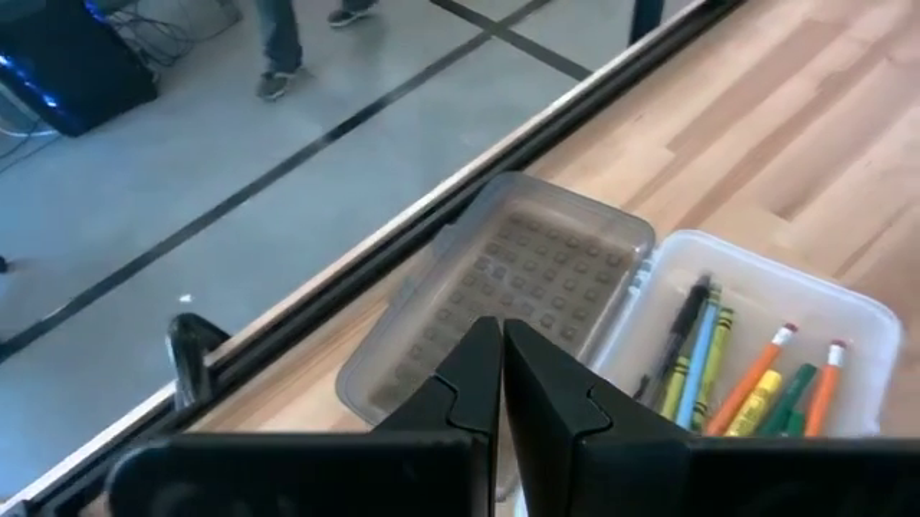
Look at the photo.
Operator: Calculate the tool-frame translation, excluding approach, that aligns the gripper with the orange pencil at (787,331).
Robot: Shift 19.5 centimetres to the right and 8.6 centimetres down.
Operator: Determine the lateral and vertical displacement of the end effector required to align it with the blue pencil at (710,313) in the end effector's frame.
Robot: To center the blue pencil at (710,313) on the tool axis, the gripper moves 15.2 centimetres to the right and 8.0 centimetres down.
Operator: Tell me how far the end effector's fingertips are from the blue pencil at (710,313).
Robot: About 24.8 centimetres straight-line.
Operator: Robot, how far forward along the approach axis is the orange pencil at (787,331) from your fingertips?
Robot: Approx. 16.5 centimetres.
